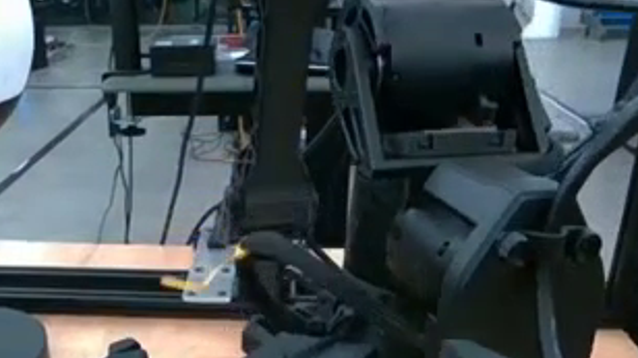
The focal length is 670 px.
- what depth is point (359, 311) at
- 28.6 cm.
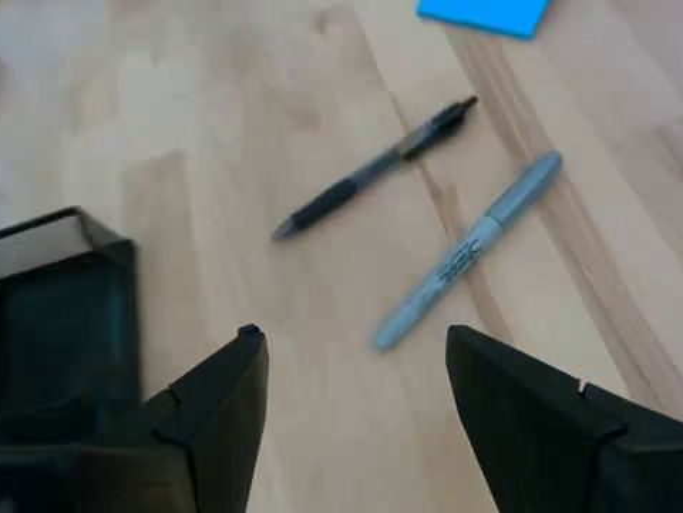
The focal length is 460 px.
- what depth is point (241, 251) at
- 27.1 cm.
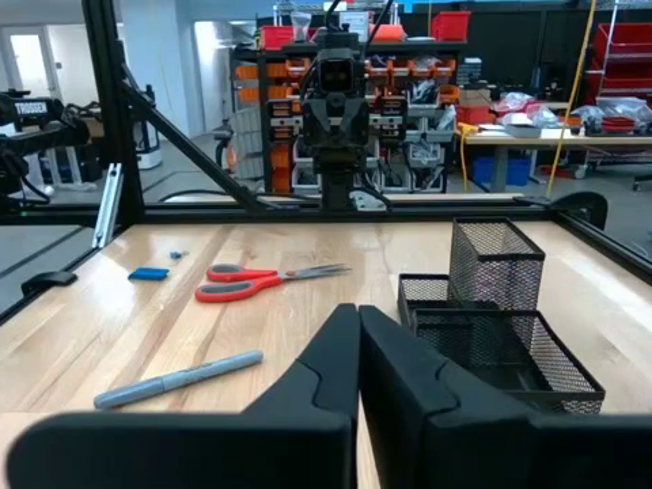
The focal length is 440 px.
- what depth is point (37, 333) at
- 42.7 cm.
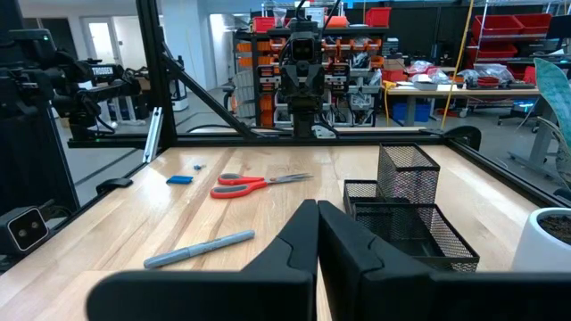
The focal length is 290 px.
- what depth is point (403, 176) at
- 35.2 cm.
